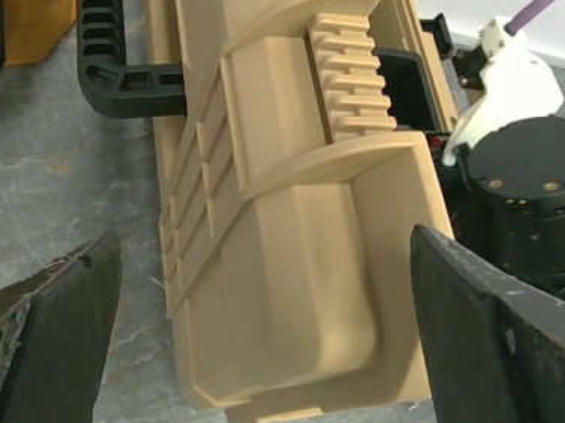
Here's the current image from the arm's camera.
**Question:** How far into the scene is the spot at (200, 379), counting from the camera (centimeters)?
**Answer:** Roughly 29.2 cm.

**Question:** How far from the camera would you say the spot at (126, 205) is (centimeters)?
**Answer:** Roughly 57.4 cm.

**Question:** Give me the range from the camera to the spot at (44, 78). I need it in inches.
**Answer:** Roughly 23.1 in.

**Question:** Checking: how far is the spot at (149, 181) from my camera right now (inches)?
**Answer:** Roughly 23.3 in.

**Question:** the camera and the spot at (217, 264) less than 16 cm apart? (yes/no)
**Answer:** No.

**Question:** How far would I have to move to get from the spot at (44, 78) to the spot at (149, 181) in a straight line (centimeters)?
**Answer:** Roughly 14.9 cm.

